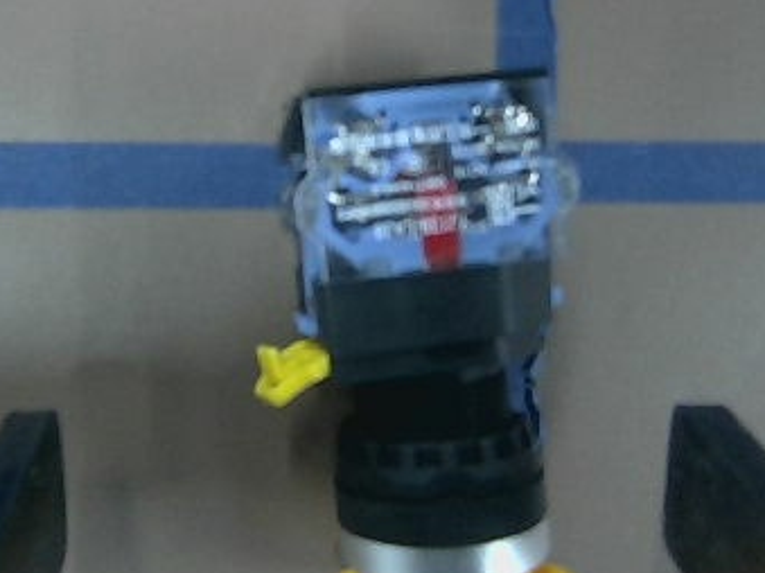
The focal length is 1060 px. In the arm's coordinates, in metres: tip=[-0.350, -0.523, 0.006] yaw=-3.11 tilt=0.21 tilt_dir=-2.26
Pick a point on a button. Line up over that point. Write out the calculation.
Button: pixel (438, 373)
Where the gripper would land: (362, 444)
Error right in the picture ≈ 0.007 m
Error up in the picture ≈ 0.016 m
Picture right, in the arm's axes = (cos(yaw), sin(yaw)) = (cos(-3.11), sin(-3.11)) = (-1.000, -0.032)
Picture up, in the arm's axes = (-sin(yaw), cos(yaw)) = (0.032, -1.000)
Move = error right · picture right + error up · picture up = 0.007 · (-1.000, -0.032) + 0.016 · (0.032, -1.000) = (-0.006, -0.016) m
New position = tip + move = (-0.350, -0.523) + (-0.006, -0.016) = (-0.356, -0.539) m
Distance to move = √((-0.006)² + (-0.016)²) = 0.017 m
Lined up before moving (within 0.02 m)? 0.017 < 0.02, so yes
